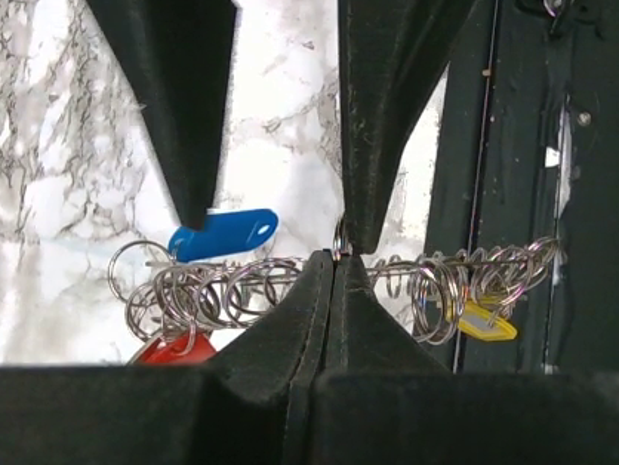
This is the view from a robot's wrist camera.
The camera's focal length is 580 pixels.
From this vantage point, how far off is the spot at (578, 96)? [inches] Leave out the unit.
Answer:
17.2
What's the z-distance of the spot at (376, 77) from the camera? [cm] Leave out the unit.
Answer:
11.0
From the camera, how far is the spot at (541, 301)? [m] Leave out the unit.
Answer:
0.416
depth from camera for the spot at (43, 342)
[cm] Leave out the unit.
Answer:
39.2
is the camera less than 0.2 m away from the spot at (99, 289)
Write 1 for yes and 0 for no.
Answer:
0
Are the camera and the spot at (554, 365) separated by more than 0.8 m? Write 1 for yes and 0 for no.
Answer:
0
